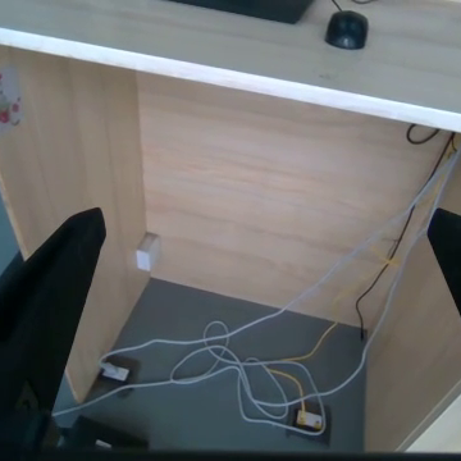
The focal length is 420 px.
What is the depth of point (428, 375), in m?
0.807
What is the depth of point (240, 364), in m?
1.199
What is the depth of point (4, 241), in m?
1.415
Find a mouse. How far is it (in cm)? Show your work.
Position in the image: (346, 36)
Opposite edges: (328, 25), (366, 34)
Apparent span = √((366 - 328)² + (34 - 25)²) = 39 px
Actual span ≈ 4.6 cm
Distance from the camera = focal length × actual span / apparent span = 420 × 4.6 / 39 = 49.5 cm
